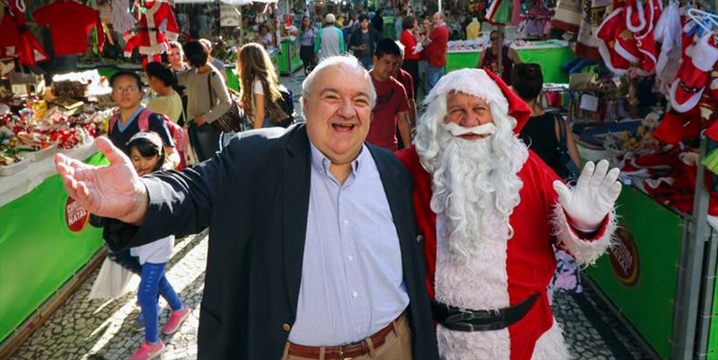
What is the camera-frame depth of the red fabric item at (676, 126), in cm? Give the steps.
Edge pixels: (653, 130), (700, 130)
Physical size across the view ~ 28.0 cm
Size in the image = 700 - 653 = 47 px
Focal length ~ 550 px
Distance from the camera = focal length * physical size / size in the image = 550 * 28.0 / 47 = 327.7 cm
